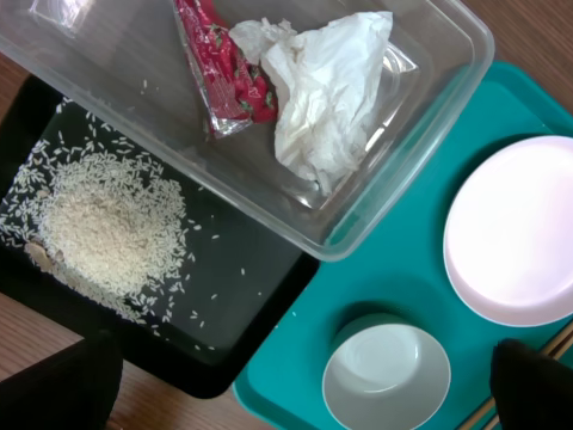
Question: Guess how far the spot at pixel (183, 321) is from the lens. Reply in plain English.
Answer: Its depth is about 38.9 centimeters.

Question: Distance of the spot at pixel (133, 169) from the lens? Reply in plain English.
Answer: 35.4 centimeters.

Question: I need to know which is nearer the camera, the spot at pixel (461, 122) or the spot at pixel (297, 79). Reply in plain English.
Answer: Going with the spot at pixel (297, 79).

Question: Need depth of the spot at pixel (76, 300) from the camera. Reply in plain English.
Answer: Looks like 38.0 centimeters.

